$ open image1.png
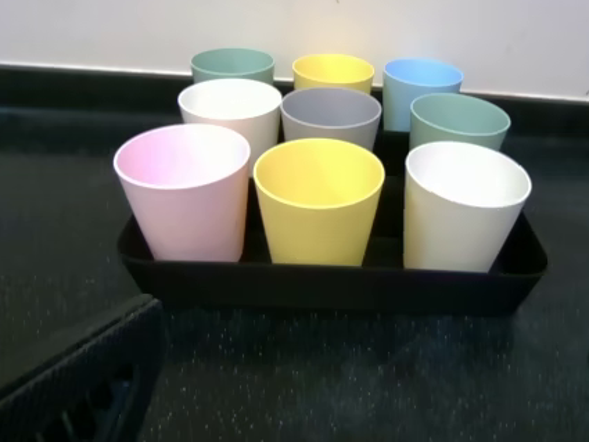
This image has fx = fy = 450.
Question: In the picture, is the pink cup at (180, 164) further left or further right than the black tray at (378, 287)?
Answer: left

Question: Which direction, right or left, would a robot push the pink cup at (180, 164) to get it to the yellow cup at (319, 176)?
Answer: right

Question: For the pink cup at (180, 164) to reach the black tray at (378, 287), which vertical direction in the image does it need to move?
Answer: down

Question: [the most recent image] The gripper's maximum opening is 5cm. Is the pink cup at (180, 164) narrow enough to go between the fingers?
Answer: No.

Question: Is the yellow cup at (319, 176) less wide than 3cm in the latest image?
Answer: No.

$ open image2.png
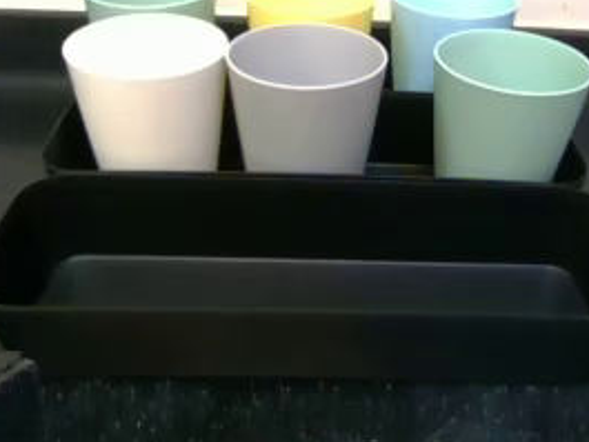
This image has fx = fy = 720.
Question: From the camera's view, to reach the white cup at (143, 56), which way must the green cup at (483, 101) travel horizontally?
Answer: left

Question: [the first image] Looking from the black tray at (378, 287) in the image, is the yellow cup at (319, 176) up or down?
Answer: up

